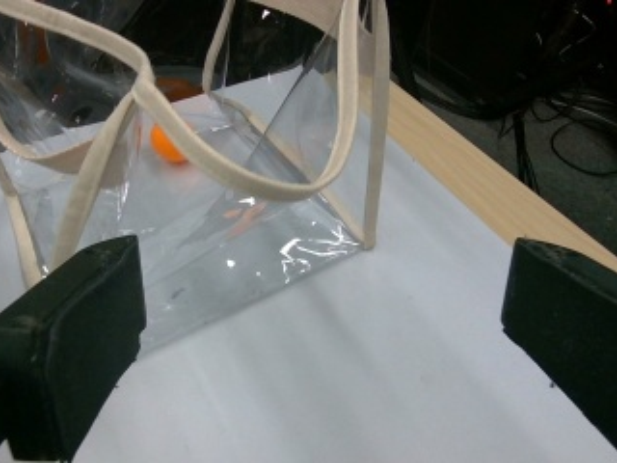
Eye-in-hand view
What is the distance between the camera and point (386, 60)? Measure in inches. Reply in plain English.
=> The z-distance from the camera to point (386, 60) is 9.5 in.
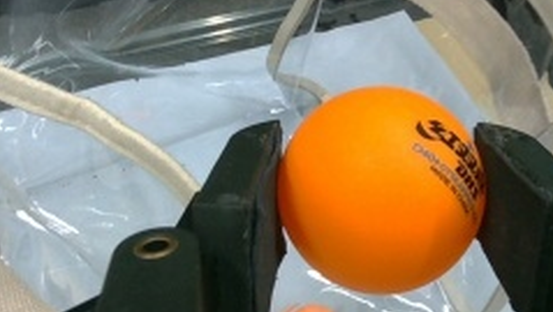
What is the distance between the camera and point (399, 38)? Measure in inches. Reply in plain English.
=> The z-distance from the camera to point (399, 38) is 17.2 in.
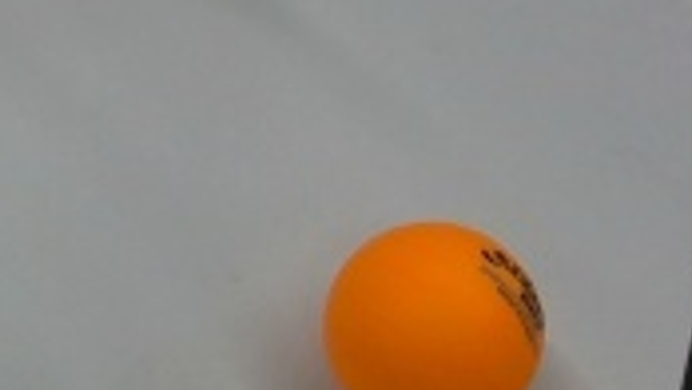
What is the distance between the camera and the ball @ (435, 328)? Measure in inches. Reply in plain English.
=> The z-distance from the camera to the ball @ (435, 328) is 5.9 in.
